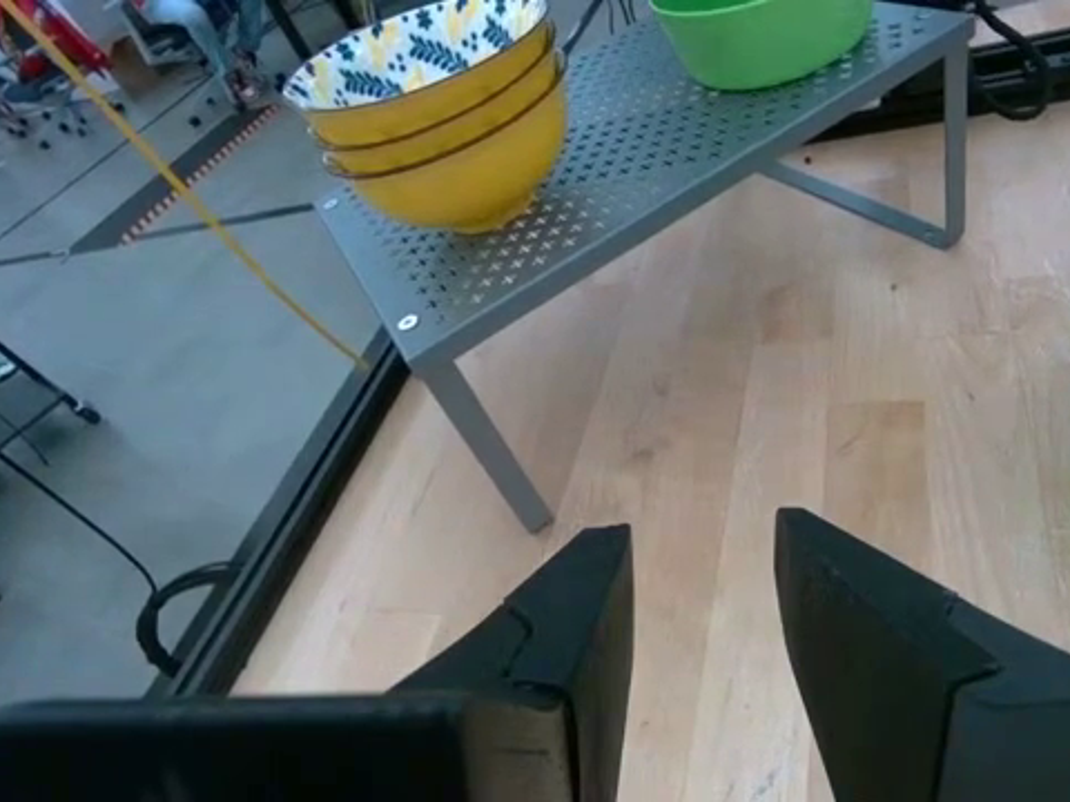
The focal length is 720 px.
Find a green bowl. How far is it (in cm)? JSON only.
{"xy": [752, 43], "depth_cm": 33.0}
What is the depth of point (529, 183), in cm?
32.3
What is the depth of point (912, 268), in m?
0.433
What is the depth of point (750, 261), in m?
0.486
